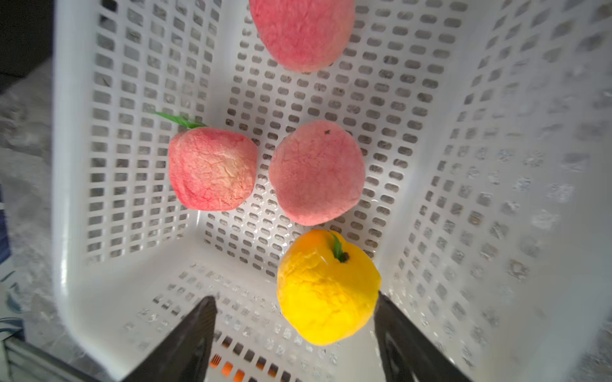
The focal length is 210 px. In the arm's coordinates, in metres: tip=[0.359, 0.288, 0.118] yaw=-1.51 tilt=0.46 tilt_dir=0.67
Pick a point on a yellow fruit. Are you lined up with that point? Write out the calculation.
Yellow fruit: pixel (328, 287)
Where the gripper would land: (317, 264)
Offset right in the image ~ 0.007 m
Offset up in the image ~ -0.012 m
Image right, in the arm's axes = (cos(yaw), sin(yaw)) = (cos(-1.51), sin(-1.51)) = (0.061, -0.998)
Image up, in the arm's axes = (-sin(yaw), cos(yaw)) = (0.998, 0.061)
Move = offset right * image right + offset up * image up = 0.007 * (0.061, -0.998) + (-0.012) * (0.998, 0.061) = (-0.012, -0.008) m
New position = tip + move = (0.359, 0.288) + (-0.012, -0.008) = (0.347, 0.280) m
Length of the move = sqrt((-0.012)**2 + (-0.008)**2) = 0.014 m
Lined up (within 0.02 m)? 0.014 < 0.02, so yes
